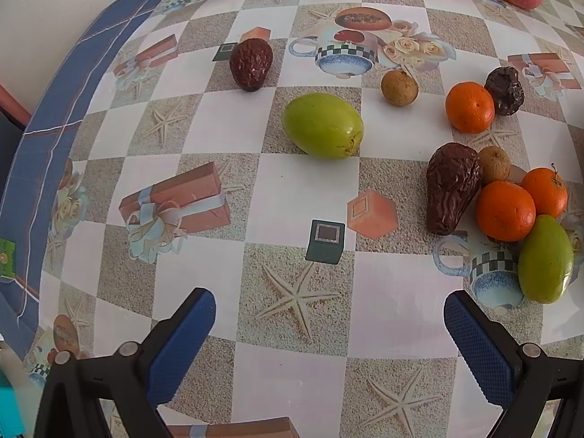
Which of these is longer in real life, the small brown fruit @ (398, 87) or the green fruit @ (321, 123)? green fruit
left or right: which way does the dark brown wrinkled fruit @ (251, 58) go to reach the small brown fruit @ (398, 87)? right
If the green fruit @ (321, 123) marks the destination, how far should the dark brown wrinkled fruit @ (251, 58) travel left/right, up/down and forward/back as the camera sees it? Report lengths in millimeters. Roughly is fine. right 54; down 66; back 32
